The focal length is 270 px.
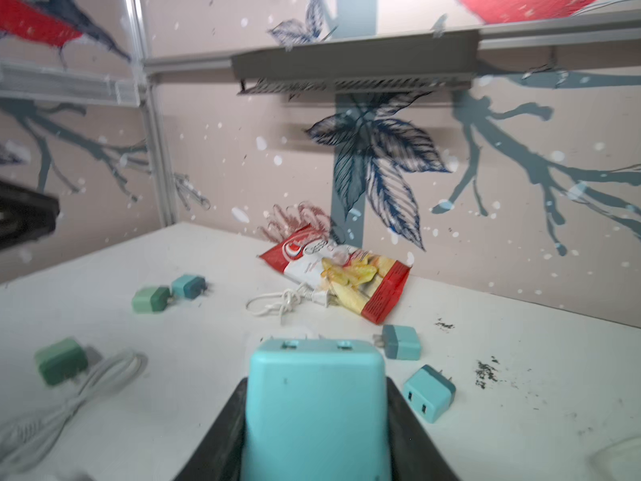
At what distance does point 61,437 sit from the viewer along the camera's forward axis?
27.1cm

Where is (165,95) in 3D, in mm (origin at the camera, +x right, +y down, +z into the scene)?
(-442, -386, 756)

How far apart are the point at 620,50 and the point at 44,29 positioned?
1042 millimetres

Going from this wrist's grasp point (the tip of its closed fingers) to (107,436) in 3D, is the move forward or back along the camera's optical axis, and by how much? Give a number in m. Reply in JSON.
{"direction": "forward", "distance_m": 0.179}

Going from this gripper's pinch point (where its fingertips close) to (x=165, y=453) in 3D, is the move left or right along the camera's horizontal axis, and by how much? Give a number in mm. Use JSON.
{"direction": "left", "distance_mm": 149}

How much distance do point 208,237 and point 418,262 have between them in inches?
21.66

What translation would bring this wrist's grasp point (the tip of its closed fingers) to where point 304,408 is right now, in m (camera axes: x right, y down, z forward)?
(-0.002, -0.007, -0.022)

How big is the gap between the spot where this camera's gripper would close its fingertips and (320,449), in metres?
0.024

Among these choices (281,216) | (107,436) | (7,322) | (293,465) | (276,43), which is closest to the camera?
(293,465)

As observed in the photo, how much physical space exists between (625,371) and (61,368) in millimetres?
730

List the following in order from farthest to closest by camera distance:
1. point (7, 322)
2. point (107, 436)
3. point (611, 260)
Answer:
point (611, 260)
point (7, 322)
point (107, 436)

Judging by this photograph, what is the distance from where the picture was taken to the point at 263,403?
0.239 ft

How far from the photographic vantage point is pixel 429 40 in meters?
0.349

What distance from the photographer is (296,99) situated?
622mm

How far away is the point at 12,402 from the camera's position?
30.2 cm

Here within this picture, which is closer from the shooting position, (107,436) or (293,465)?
(293,465)

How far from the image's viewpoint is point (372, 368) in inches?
3.03

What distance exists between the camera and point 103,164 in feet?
2.281

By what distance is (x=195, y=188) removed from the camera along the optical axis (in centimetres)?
82.2

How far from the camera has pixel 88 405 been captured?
30.2 centimetres

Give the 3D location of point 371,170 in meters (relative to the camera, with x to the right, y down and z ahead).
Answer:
(0.114, -0.146, 0.602)

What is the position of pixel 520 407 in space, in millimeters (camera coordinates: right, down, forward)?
(233, 182, 322)

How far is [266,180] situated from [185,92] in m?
0.323

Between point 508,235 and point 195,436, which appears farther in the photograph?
point 508,235

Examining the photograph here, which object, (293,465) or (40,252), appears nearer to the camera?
(293,465)

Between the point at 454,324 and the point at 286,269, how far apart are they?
309 mm

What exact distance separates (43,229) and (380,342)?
381 mm
